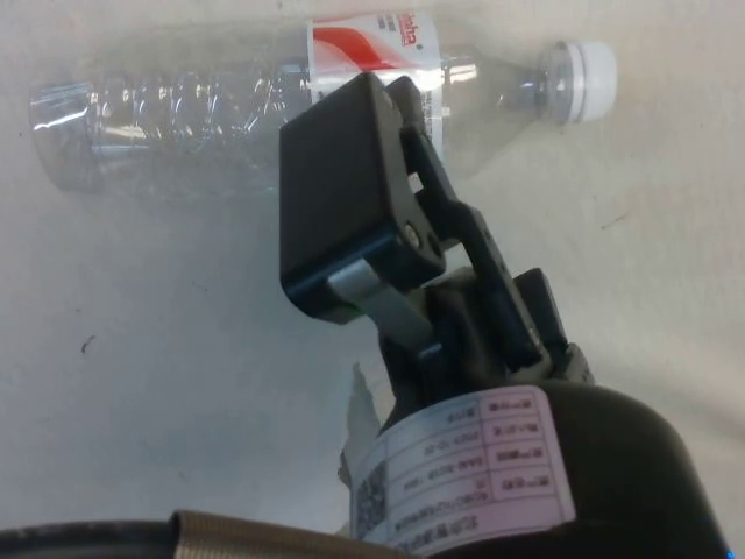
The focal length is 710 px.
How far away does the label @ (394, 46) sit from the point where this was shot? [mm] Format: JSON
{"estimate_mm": 262}

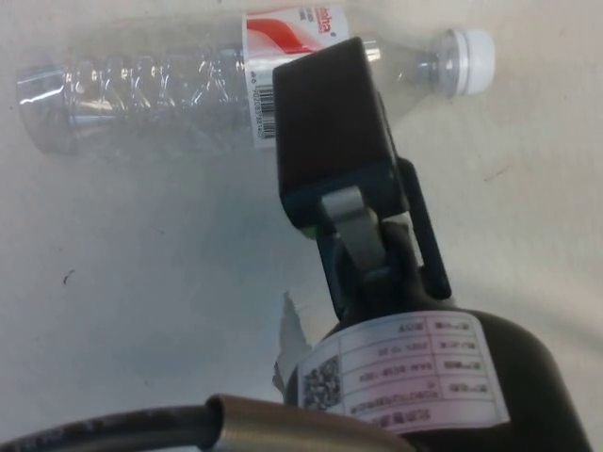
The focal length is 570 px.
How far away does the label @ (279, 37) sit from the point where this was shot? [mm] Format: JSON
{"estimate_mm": 260}

